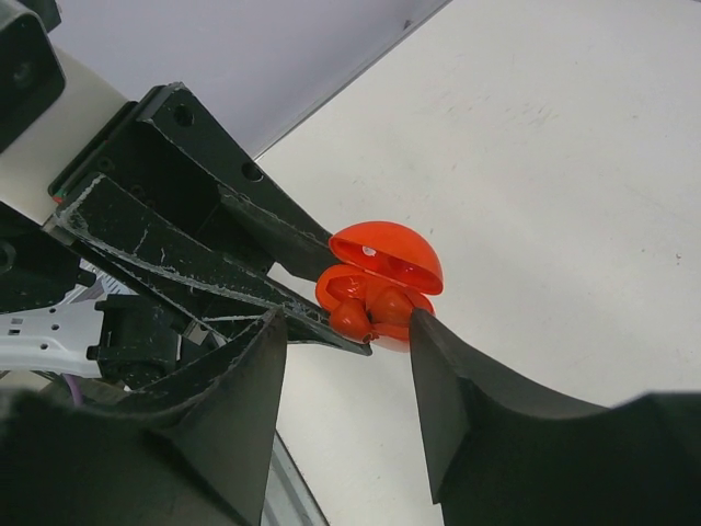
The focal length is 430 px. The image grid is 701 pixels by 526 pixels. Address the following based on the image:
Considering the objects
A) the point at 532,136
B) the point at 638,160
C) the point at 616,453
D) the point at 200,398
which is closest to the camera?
the point at 616,453

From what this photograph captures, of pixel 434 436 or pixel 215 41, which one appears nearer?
pixel 434 436

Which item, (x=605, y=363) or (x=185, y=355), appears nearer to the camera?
(x=605, y=363)

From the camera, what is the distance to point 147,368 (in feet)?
1.305

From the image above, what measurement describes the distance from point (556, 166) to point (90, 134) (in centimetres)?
46.2

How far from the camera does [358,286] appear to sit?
168 mm

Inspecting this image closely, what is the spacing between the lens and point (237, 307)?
0.615 feet

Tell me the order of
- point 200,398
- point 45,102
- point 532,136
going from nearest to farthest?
point 200,398
point 45,102
point 532,136

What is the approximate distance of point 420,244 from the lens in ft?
0.506

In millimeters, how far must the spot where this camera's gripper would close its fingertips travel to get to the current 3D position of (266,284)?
39

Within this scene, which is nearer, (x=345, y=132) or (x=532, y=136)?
(x=532, y=136)

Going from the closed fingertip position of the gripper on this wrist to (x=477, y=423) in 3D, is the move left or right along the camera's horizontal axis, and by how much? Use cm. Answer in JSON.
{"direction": "right", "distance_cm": 2.2}

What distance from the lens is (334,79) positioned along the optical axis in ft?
2.416

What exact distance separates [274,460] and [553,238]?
0.371 metres

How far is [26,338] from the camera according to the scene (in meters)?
0.364

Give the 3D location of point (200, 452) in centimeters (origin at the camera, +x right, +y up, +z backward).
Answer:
(-2.3, -2.8, -6.5)

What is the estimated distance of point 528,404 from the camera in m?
0.068

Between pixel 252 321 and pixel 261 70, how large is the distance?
571 mm

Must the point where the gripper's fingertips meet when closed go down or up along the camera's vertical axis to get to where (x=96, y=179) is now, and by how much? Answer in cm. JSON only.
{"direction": "up", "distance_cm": 4.7}

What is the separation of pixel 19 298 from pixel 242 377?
9.80 inches

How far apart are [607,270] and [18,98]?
1.484 feet

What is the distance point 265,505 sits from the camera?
0.422 meters

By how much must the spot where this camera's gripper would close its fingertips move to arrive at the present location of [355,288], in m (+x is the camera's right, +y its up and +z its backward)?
(0.003, 0.009, -0.018)

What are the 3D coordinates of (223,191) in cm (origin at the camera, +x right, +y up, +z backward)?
(-5.2, 3.0, -17.2)

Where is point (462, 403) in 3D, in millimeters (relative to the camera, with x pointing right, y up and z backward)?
(20, -25, -78)

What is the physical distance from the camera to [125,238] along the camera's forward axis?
0.493ft

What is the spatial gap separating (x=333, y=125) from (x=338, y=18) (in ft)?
0.620
